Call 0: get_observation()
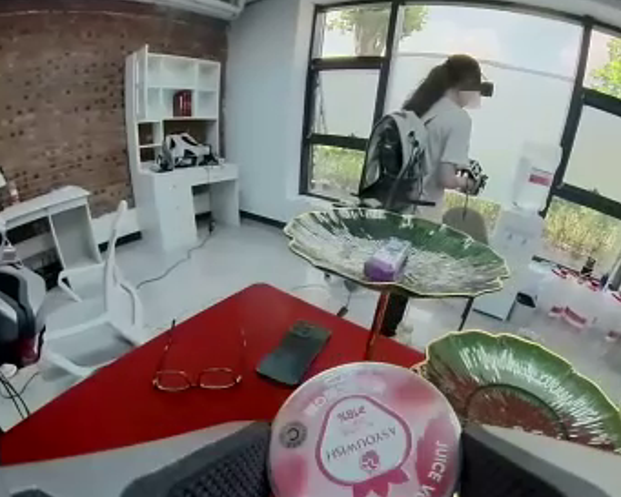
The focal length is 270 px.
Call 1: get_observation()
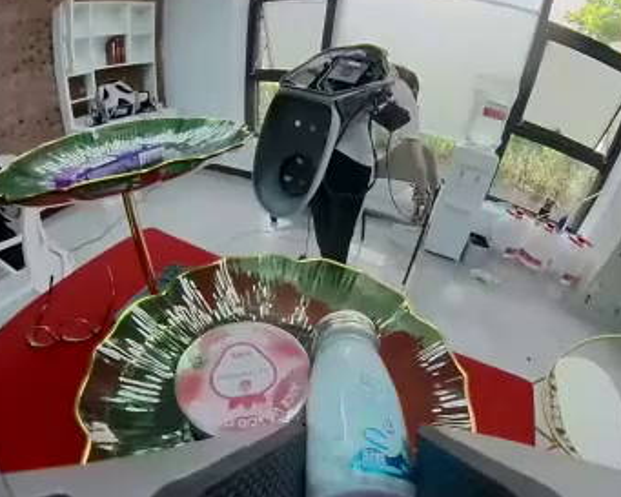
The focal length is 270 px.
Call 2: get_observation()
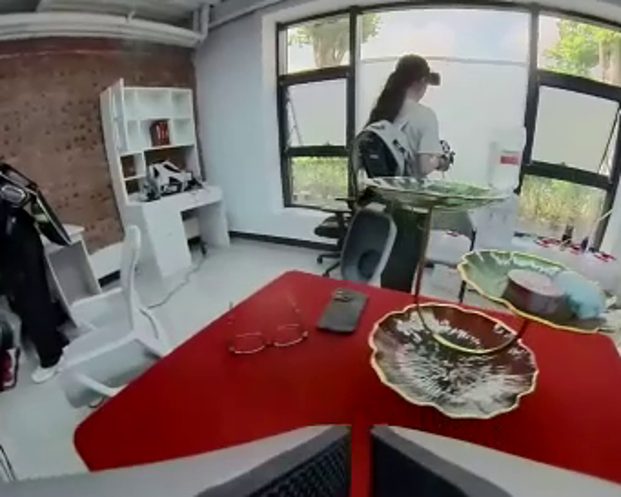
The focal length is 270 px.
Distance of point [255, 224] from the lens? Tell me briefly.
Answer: The z-distance from the camera to point [255, 224] is 3673 millimetres.
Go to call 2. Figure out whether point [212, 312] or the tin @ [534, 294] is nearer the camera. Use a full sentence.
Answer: Of the two, the tin @ [534, 294] and point [212, 312], the one nearest the camera is the tin @ [534, 294].
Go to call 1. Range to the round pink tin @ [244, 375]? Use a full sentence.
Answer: The distance from the camera to the round pink tin @ [244, 375] is 127 millimetres.
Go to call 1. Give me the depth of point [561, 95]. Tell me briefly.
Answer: The camera's distance to point [561, 95] comes out to 1550 millimetres.
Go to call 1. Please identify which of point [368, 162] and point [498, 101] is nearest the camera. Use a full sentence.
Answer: Comparing point [368, 162] and point [498, 101], the smaller distance from the camera belongs to point [368, 162].
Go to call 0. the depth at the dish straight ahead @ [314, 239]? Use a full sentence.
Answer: From where the picture was taken, the dish straight ahead @ [314, 239] is about 210 millimetres away.
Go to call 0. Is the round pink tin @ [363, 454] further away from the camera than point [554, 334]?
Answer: no
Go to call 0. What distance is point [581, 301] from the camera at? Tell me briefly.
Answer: Point [581, 301] lies at roughly 1461 millimetres from the camera.
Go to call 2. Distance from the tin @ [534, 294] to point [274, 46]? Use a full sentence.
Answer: The estimated distance from the tin @ [534, 294] to point [274, 46] is 3720 millimetres.
